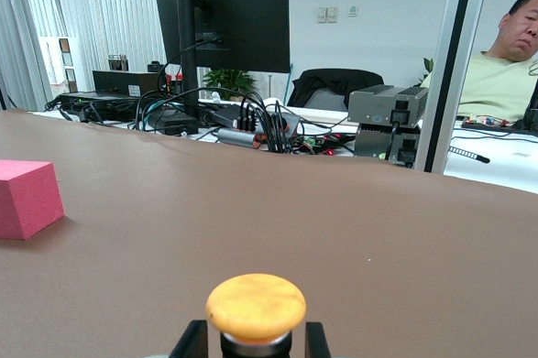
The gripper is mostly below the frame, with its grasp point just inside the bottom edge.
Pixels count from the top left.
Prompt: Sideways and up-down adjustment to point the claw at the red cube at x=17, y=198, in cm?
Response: Left 22.2 cm / up 6.8 cm.

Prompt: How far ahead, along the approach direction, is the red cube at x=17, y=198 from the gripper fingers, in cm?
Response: 15.6 cm.

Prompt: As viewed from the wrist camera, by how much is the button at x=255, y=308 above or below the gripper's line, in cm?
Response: Up 3.3 cm.

